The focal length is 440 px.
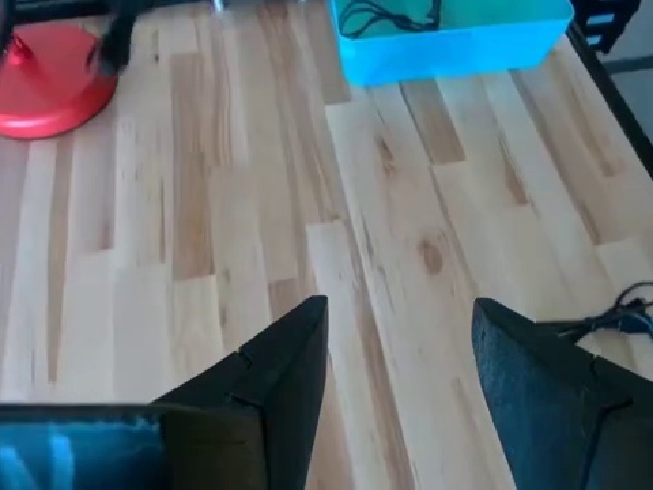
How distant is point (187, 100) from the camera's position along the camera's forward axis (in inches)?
20.22

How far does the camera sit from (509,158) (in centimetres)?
45.6

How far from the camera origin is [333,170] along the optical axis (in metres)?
0.460

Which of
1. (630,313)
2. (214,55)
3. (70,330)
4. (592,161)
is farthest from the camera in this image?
(214,55)

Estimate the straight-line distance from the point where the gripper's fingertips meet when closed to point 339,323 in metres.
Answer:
0.285

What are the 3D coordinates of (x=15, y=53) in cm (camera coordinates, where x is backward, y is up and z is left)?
(-49.6, 20.3, 32.8)

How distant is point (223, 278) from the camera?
1.358 feet

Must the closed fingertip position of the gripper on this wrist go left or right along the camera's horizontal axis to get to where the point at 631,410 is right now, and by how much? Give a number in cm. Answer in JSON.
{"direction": "right", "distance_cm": 2.0}

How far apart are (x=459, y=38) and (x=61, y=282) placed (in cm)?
46.0

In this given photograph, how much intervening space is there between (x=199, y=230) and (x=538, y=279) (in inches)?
12.80

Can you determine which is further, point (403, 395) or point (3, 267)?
point (3, 267)

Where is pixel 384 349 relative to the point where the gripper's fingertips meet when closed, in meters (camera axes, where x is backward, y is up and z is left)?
(-0.268, -0.069, -0.031)

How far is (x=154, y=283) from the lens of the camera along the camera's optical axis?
41.6cm

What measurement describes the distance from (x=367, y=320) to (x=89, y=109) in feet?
1.240

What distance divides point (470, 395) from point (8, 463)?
365mm

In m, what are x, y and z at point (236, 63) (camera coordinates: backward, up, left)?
(-0.537, 0.217, 0.106)

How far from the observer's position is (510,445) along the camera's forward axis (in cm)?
8.2

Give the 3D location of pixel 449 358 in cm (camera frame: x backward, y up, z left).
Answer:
(-36.9, -9.7, -10.6)

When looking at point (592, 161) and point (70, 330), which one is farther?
point (592, 161)

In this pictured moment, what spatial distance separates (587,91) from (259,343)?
558 mm

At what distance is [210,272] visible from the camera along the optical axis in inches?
16.42

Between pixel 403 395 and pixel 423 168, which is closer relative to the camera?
pixel 403 395

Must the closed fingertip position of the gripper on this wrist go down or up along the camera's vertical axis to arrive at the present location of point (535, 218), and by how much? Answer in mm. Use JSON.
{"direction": "up", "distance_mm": 47}

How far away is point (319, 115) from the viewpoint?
49.4 centimetres

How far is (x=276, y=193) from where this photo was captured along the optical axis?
451 mm

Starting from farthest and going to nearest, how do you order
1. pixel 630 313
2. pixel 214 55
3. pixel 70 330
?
1. pixel 214 55
2. pixel 70 330
3. pixel 630 313

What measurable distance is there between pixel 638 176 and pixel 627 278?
0.409 ft
